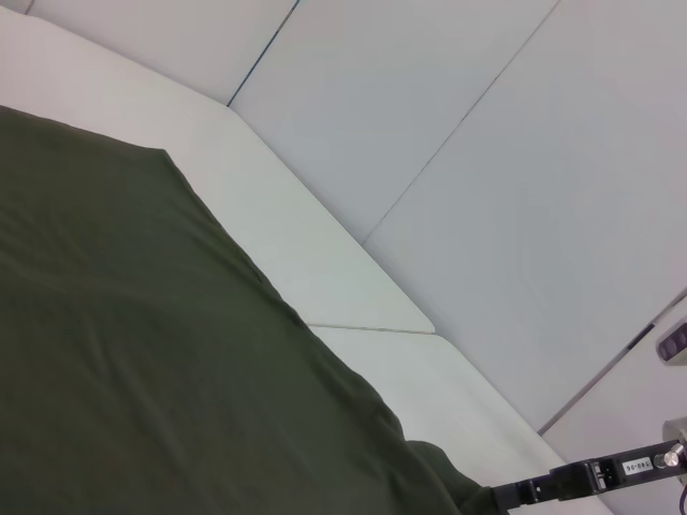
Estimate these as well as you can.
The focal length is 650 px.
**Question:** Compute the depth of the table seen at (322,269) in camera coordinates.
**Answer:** Roughly 806 mm.

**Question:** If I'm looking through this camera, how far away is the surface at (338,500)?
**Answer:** Roughly 438 mm.

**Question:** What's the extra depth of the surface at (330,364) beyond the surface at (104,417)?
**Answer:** Roughly 227 mm.

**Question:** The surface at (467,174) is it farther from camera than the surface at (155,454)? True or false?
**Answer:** True.

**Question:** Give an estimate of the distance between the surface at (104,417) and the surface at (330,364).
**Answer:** Roughly 258 mm.

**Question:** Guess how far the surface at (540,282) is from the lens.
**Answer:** Roughly 858 mm.

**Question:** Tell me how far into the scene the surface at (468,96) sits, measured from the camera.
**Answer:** Roughly 929 mm.

